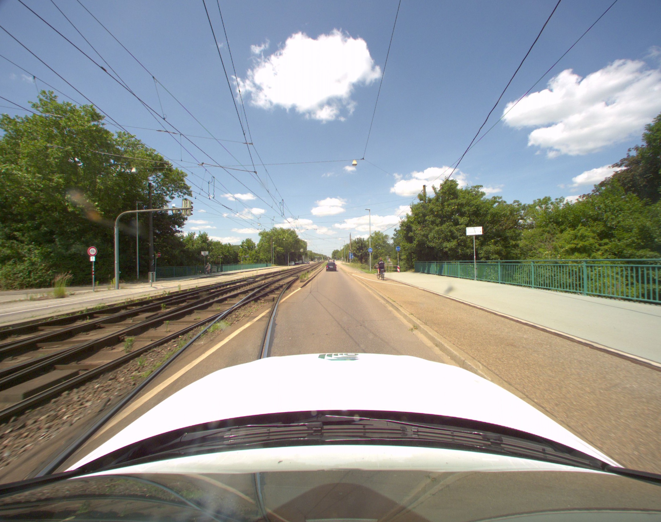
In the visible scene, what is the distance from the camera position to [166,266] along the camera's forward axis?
32.4 m

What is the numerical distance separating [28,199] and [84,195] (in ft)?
21.9

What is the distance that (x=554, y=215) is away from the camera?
2437 centimetres

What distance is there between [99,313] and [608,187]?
31.9 m

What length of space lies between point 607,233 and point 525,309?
18699 millimetres

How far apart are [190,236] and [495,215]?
4151 cm

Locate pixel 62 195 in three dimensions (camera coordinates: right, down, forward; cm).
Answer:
(-2481, -579, 2250)

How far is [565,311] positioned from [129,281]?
34.7 meters

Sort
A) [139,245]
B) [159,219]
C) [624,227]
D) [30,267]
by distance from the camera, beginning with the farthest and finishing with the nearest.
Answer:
[159,219] > [139,245] > [30,267] > [624,227]

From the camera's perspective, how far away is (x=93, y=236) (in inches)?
1043

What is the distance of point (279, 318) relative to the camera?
21.1 ft

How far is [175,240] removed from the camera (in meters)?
34.7

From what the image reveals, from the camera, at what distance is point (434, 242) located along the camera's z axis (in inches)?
857

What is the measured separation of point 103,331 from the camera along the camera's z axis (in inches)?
245

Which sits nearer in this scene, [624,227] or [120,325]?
[120,325]

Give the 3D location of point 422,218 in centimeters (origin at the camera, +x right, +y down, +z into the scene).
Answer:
(941, -433, 2663)

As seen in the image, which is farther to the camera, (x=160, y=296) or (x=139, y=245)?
(x=139, y=245)

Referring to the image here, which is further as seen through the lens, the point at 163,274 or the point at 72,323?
the point at 163,274

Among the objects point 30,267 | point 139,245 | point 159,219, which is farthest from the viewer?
point 159,219

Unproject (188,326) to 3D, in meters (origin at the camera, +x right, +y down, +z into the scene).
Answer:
(-3.47, 1.56, 5.85)

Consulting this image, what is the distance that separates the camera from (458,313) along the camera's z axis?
22.2 ft

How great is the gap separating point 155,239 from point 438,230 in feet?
118

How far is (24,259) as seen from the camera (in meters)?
23.2
